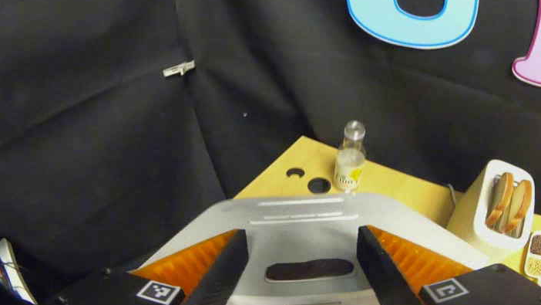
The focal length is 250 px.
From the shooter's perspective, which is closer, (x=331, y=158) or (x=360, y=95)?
(x=360, y=95)

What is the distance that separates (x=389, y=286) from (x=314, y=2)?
558 mm

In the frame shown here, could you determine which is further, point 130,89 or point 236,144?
point 236,144

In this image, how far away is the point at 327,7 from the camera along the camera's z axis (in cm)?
42.7

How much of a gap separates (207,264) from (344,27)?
0.522 m

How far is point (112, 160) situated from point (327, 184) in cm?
64.1

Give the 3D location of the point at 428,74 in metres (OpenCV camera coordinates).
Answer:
(0.317, -0.171, 0.397)

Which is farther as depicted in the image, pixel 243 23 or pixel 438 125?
pixel 243 23

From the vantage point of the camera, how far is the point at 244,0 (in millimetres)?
506

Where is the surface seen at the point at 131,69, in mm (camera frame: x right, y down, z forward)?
(-404, -250, 582)

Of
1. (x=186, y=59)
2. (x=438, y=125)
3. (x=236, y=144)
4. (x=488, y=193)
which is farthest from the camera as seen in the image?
(x=236, y=144)

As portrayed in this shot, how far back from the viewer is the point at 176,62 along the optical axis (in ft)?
2.207

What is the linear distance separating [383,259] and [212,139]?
815 millimetres

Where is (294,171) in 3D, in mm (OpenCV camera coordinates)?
(60, 56, 618)

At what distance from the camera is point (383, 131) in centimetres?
54.5

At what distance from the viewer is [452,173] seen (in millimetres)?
491

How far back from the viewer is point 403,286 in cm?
7.9

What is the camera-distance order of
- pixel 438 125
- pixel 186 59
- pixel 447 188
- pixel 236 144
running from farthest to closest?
pixel 236 144 → pixel 186 59 → pixel 447 188 → pixel 438 125

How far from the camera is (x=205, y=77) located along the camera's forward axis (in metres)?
0.733

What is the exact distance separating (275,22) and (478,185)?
0.598m

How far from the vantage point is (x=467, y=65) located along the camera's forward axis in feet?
1.093

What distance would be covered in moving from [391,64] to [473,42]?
19.0 cm

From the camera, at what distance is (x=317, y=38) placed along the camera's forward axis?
48.6cm
